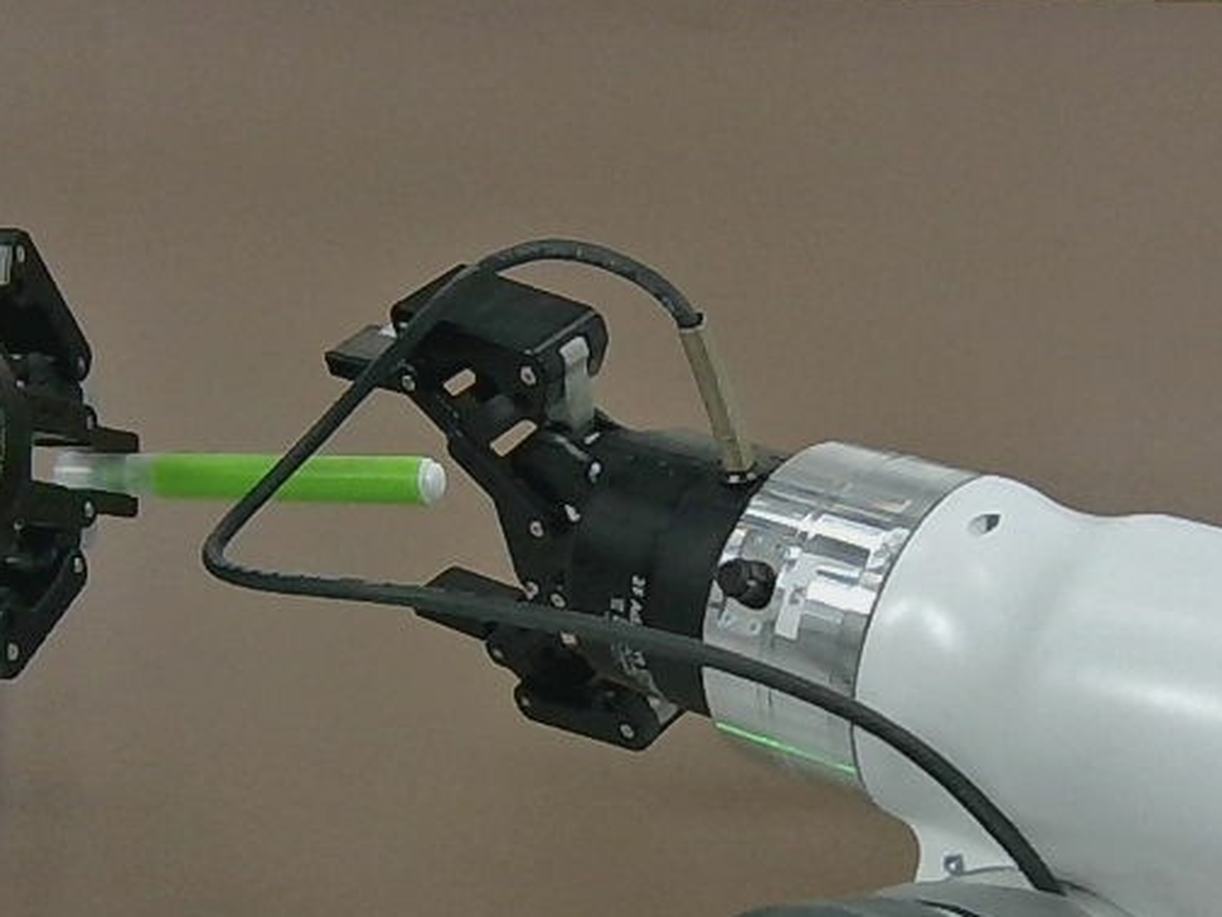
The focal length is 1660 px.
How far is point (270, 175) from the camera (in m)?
0.925
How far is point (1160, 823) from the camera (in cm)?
34.2
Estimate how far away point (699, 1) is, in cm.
93.2
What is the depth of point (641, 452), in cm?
45.2
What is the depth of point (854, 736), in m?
0.391
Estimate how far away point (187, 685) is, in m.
0.880
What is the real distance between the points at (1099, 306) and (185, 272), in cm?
50.0
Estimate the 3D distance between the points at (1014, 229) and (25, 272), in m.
0.586
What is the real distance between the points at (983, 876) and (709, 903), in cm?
50.0
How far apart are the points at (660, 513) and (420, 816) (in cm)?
46.6
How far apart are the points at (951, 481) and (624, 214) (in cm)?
56.3
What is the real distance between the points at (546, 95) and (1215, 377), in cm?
40.1
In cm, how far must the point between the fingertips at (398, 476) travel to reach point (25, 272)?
12.9
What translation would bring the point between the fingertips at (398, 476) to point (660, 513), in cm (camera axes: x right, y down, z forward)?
8.9, 2.0, -11.6
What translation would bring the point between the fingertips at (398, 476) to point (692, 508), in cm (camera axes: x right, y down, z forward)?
9.7, 1.9, -12.0
